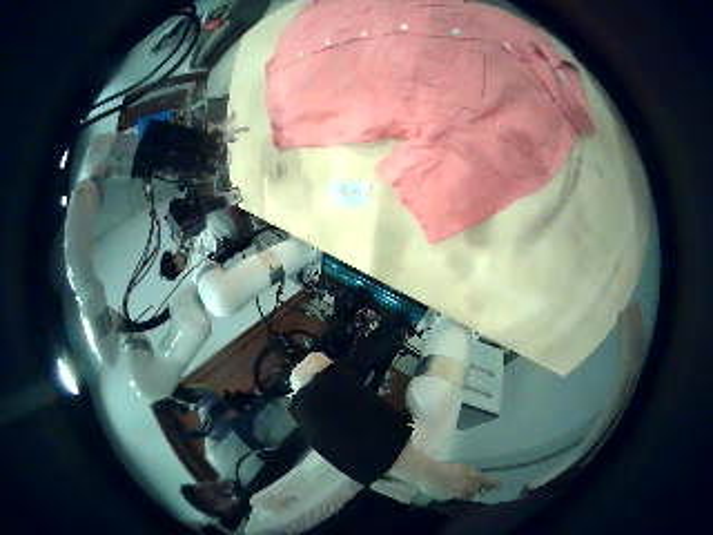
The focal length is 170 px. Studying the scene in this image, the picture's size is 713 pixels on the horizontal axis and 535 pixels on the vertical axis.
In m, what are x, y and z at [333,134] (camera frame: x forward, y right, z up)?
(0.254, -0.033, 0.230)

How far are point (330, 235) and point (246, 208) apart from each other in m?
0.436

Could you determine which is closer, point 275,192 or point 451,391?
point 451,391

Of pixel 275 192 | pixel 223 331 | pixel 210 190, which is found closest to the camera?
pixel 210 190

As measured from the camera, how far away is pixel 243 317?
1.466m

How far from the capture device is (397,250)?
0.968ft

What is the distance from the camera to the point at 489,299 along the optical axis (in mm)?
228

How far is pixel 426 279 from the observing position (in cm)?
28.5

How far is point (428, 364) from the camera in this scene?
24.2 centimetres

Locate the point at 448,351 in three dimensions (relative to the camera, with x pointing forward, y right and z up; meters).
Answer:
(0.243, 0.168, -0.152)

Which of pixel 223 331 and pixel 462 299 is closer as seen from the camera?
pixel 462 299

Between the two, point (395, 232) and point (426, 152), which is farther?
point (395, 232)

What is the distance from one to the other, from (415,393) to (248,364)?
1592 millimetres

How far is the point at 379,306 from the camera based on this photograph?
0.460m

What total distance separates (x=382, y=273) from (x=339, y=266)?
16.8 centimetres

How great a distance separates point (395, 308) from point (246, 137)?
0.681 m

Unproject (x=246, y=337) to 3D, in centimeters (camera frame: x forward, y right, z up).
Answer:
(135.0, -99.9, -70.9)

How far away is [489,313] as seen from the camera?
235 mm

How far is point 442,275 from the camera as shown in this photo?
10.41 inches

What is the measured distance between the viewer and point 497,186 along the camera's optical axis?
0.152 metres

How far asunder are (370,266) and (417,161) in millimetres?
215

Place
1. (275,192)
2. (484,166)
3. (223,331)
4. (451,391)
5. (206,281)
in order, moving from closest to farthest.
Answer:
(484,166)
(451,391)
(206,281)
(275,192)
(223,331)

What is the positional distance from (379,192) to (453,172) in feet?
0.392
